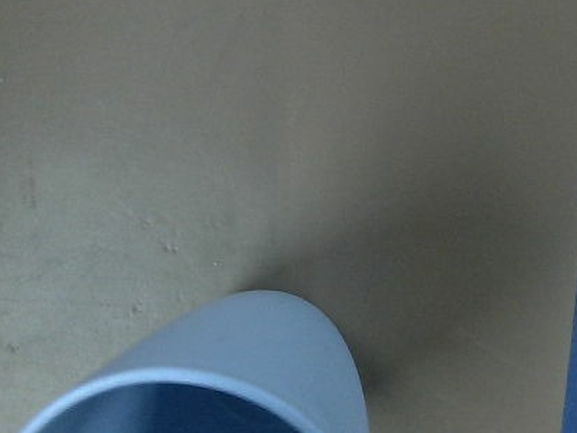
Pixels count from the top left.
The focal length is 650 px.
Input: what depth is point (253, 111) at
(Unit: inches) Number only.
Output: 8.5
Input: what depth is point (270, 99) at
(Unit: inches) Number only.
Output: 8.4
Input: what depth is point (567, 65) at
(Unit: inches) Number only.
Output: 7.8
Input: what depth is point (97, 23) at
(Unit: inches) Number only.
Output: 8.6
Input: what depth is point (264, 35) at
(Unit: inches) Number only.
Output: 8.3
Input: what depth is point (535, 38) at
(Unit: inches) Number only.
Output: 7.8
